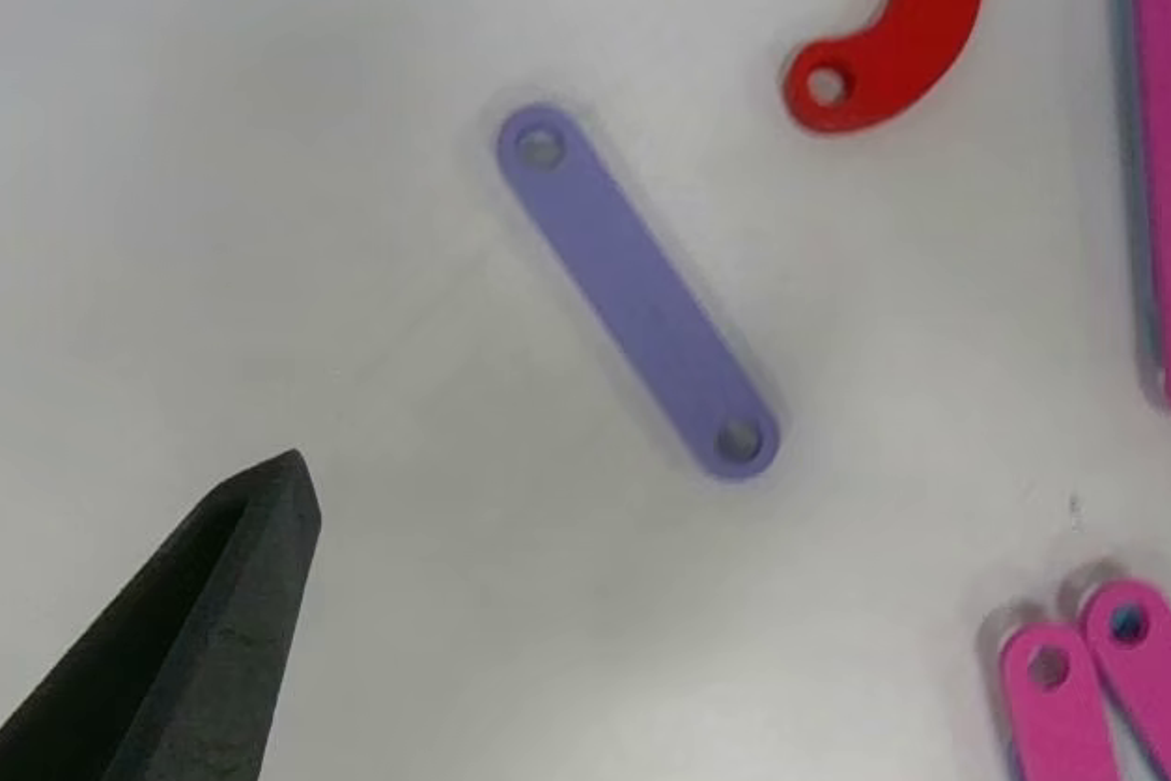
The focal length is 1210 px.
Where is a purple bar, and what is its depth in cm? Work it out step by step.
Position in the image: (634, 288)
Endpoints: (514, 113), (759, 473)
Apparent size = √((759 - 514)² + (473 - 113)²) = 435 px
Real size ≈ 8.8 cm
Depth = focal length × real size / apparent size = 1210 × 8.8 / 435 = 24.5 cm
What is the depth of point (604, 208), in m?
0.24
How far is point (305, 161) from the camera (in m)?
0.24
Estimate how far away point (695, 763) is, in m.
0.25
